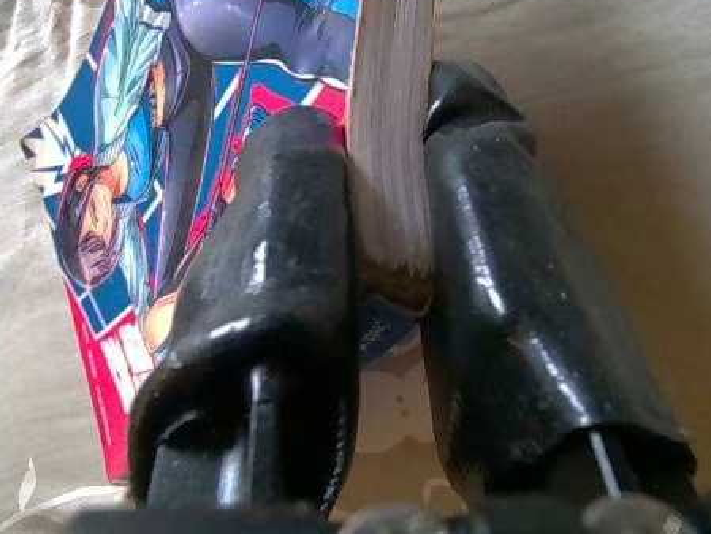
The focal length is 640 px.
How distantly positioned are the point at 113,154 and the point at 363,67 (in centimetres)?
16.1

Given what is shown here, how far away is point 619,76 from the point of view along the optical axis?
131 millimetres

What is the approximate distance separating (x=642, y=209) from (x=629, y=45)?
0.118 ft

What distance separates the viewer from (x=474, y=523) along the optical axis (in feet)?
0.192

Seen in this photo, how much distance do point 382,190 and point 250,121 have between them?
0.075 meters

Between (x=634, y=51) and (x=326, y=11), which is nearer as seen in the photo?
(x=326, y=11)

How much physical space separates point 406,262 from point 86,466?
0.643 feet

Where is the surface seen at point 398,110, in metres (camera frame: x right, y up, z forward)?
(0.005, 0.019, 0.075)

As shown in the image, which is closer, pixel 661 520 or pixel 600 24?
pixel 661 520

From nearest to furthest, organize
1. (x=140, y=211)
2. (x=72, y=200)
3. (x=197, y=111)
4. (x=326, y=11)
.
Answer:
(x=326, y=11) → (x=197, y=111) → (x=140, y=211) → (x=72, y=200)

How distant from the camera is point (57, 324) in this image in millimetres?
244

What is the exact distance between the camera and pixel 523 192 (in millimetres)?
66

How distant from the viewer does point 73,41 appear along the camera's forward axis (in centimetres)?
26.7

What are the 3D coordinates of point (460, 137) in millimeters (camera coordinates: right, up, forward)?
(12, 16, 75)

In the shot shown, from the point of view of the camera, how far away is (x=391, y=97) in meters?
0.075

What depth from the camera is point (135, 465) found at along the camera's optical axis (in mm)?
73

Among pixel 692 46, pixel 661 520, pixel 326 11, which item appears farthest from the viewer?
pixel 692 46

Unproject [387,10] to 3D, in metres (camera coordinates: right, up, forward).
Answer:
(0.004, 0.033, 0.079)

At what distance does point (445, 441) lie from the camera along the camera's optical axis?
0.074 meters

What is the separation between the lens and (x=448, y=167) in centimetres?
7.1

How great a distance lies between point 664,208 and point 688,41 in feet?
0.113

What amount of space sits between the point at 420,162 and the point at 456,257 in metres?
0.015

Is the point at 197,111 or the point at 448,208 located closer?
the point at 448,208
